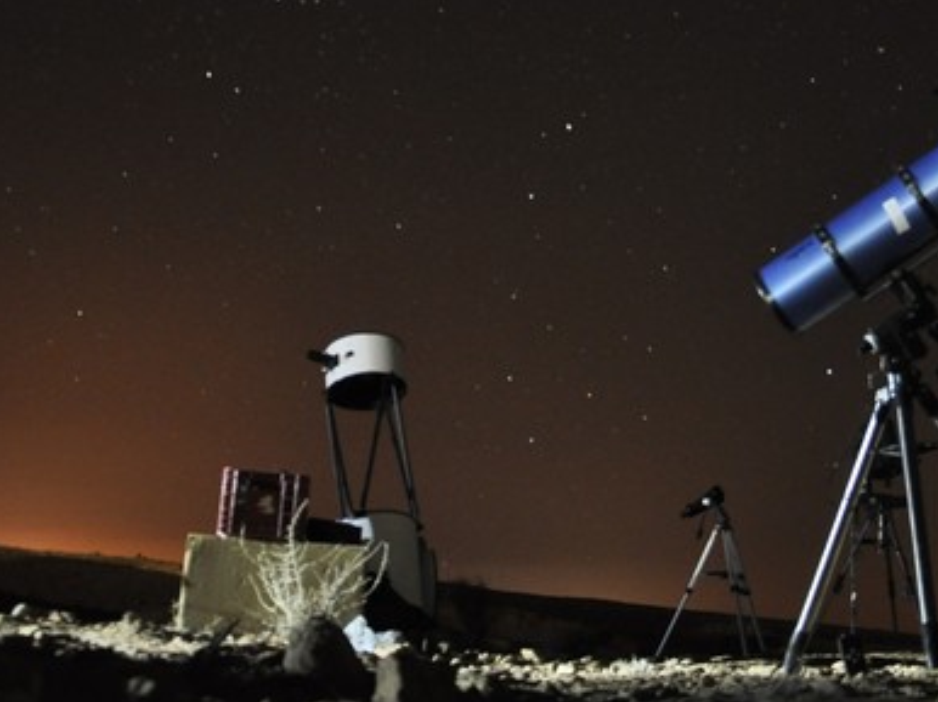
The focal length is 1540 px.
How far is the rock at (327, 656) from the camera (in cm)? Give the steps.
Edge pixels: (287, 640), (373, 677)
Real span ≈ 31.1 cm
Span in pixels = √((373 - 287)² + (677 - 640)²) = 94 px
Depth = focal length × real span / span in pixels = 1540 × 31.1 / 94 = 509.5 cm
